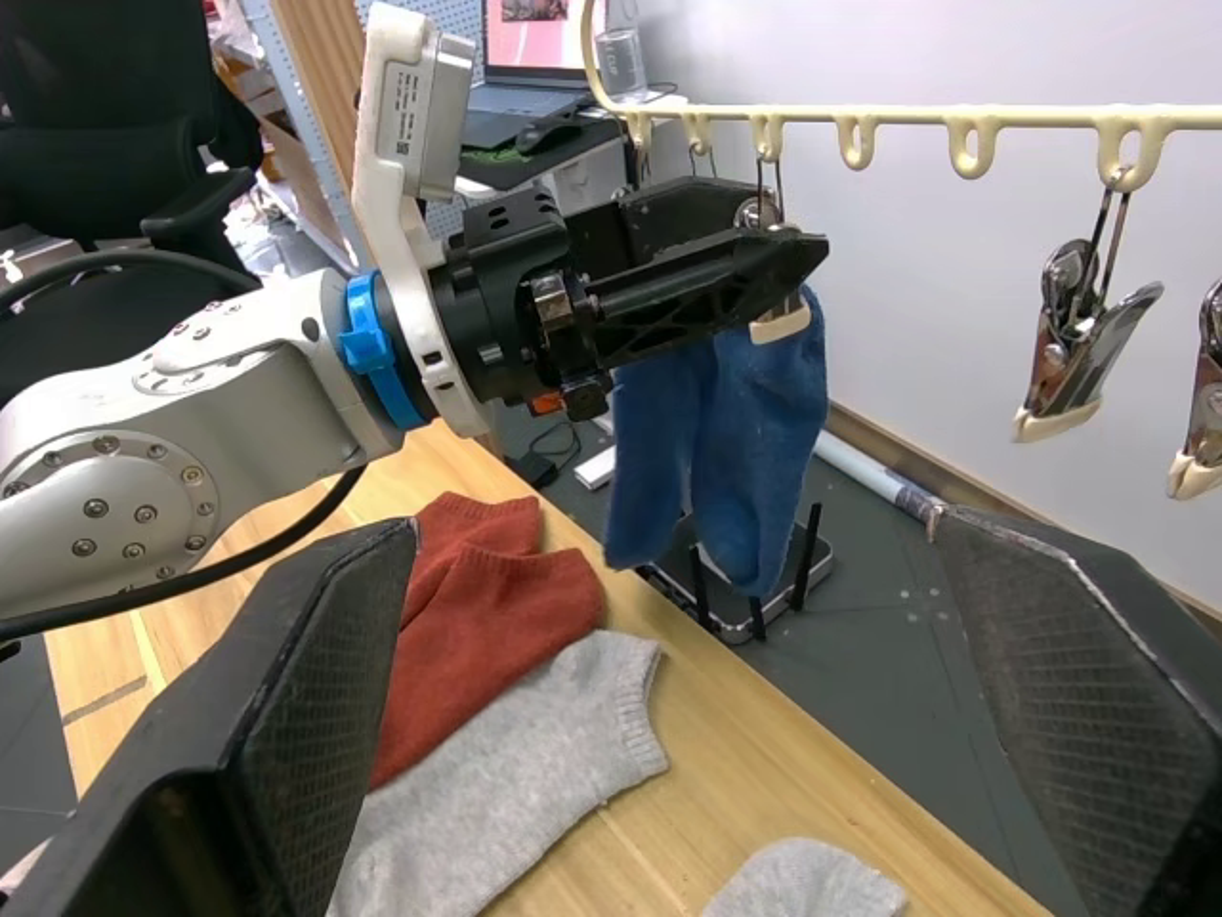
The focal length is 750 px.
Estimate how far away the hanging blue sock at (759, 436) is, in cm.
31.9
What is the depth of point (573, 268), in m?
0.215
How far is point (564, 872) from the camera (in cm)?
32.3
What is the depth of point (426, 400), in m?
0.230
